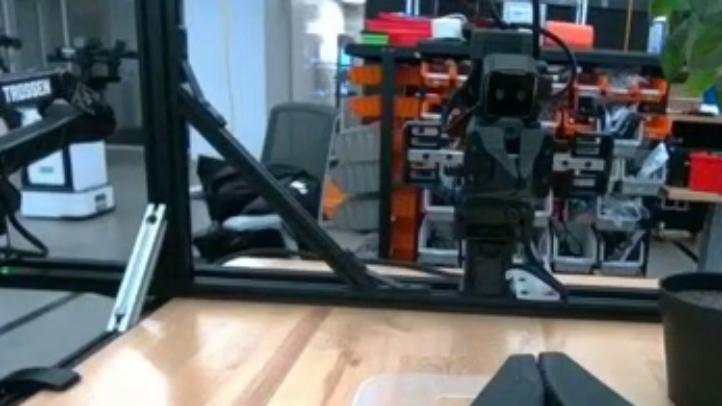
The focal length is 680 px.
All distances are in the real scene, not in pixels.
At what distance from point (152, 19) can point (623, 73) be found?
178.1 centimetres

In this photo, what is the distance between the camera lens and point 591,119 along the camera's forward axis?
212.5 centimetres

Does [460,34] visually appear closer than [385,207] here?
Yes

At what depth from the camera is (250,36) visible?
5.133 metres

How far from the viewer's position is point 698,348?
0.480 metres

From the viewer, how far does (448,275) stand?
80.7cm

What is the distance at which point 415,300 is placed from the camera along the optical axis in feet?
2.474

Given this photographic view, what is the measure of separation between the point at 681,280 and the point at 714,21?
0.793 feet

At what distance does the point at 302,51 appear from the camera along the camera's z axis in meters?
5.116

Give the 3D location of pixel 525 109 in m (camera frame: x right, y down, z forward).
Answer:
(0.147, -0.083, 0.590)

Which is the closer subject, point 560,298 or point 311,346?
point 311,346

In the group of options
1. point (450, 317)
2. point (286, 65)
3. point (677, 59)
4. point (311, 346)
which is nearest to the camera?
point (677, 59)

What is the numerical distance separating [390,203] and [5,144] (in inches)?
76.95

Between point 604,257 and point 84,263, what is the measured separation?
1.849 meters

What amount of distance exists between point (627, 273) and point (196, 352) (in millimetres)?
1903

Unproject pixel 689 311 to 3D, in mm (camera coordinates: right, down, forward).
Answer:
(252, 82, 479)

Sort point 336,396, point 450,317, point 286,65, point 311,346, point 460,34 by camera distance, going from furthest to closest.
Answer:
point 286,65
point 460,34
point 450,317
point 311,346
point 336,396

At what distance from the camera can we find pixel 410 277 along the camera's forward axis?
811mm

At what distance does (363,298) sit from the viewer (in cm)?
76.5

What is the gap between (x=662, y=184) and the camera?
2.145 metres

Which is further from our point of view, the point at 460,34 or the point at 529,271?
the point at 460,34

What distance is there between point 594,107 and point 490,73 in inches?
68.05

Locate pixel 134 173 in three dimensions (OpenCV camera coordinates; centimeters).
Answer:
(-158.6, -19.1, 515.0)
